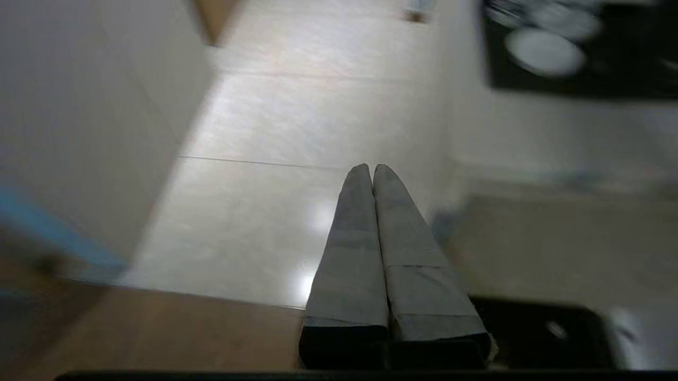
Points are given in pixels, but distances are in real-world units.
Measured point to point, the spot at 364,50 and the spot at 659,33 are 167.8cm apart.
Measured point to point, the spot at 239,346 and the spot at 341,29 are 186.6cm apart.
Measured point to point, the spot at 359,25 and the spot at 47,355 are 219.3cm apart.
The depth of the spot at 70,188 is 99.9cm.
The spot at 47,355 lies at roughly 116.4cm from the camera.
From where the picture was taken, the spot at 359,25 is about 215.4cm away.
